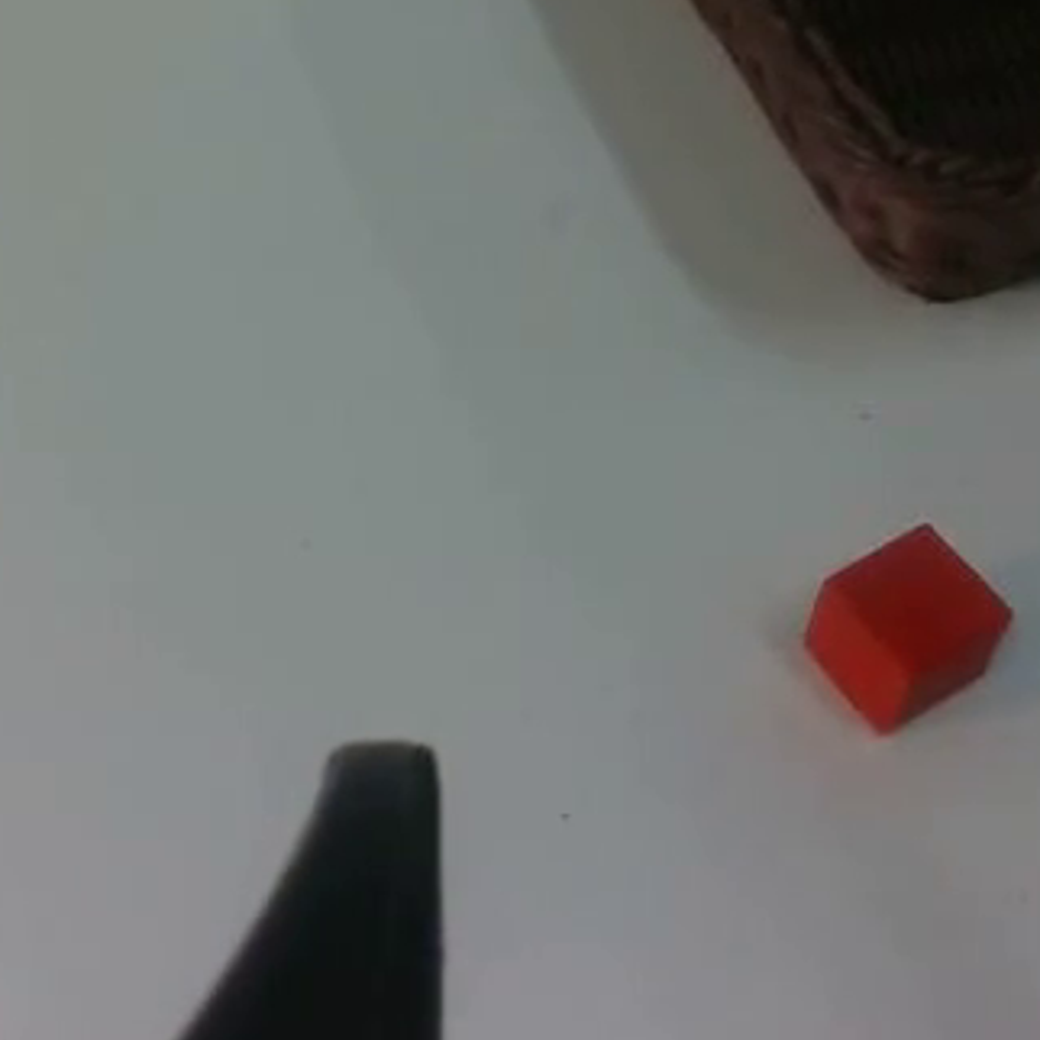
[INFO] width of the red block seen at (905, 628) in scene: 0.04 meters
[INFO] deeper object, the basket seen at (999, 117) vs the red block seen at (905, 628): the basket
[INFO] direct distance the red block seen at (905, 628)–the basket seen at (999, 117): 0.18 meters
